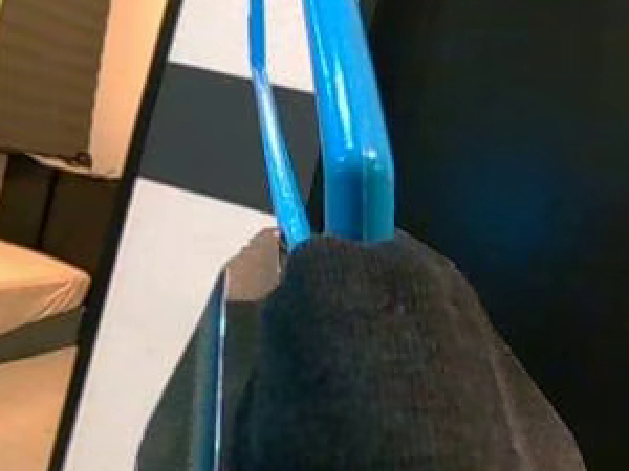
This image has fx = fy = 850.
The point at (382, 451) lies at roughly 6.6 cm from the camera.
Along the camera's viewing axis, the point at (326, 275) is 7.6 cm out.
In camera coordinates, the point at (296, 262) has a depth of 7.7 cm.
Looking through the camera, the point at (313, 277) is about 7.6 cm away.
The direct distance between the point at (441, 451) and the point at (326, 275) works out to 1.8 cm.
Measured from the camera, the point at (240, 402) is 7.8 cm away.
The camera is separated from the point at (464, 331) by 7.5 cm.
